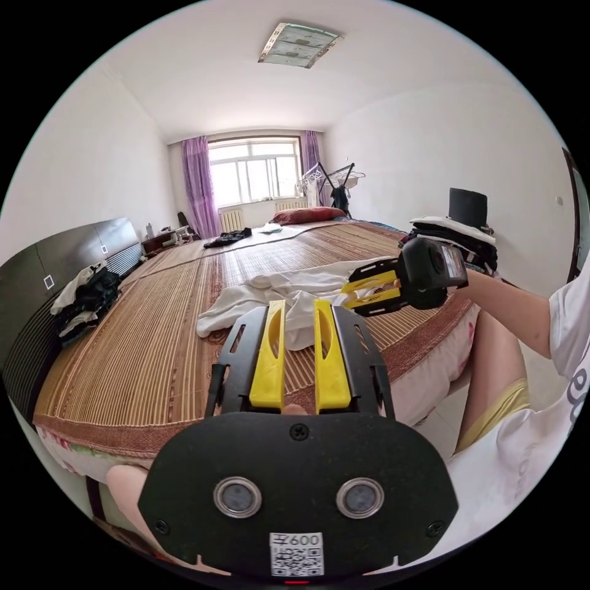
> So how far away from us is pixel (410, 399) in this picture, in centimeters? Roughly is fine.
Roughly 24 centimeters.
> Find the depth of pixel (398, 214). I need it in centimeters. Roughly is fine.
261 centimeters, roughly.
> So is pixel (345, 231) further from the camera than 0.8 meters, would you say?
yes
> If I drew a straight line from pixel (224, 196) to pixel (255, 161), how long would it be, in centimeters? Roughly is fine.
Close to 119 centimeters.
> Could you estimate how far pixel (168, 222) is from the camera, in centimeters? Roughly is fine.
The camera is 275 centimeters from pixel (168, 222).
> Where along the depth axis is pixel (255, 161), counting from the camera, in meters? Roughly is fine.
Estimated at 3.43 meters.
